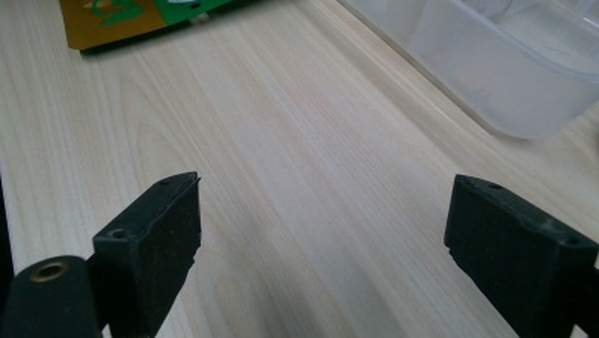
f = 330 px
Quick one: depth of pixel column 456, row 288 in cm? approx. 13.4 cm
Quick check: how far is pixel column 385, row 254 from pixel column 287, row 183 in cm? approx. 5.4 cm
How far does pixel column 287, row 183 lie from the point of view of this shot in cm? approx. 15.7 cm
Depth estimate for pixel column 445, row 36, please. In cm, please. approx. 16.6 cm
What's the distance between pixel column 454, row 317 and pixel column 287, row 202 in cm? approx. 8.1 cm
Can you tell if pixel column 435, row 18 is closer to the camera than pixel column 454, row 317? Reply YES or NO. NO
distance from camera to pixel column 385, row 254 in cm? approx. 14.0 cm
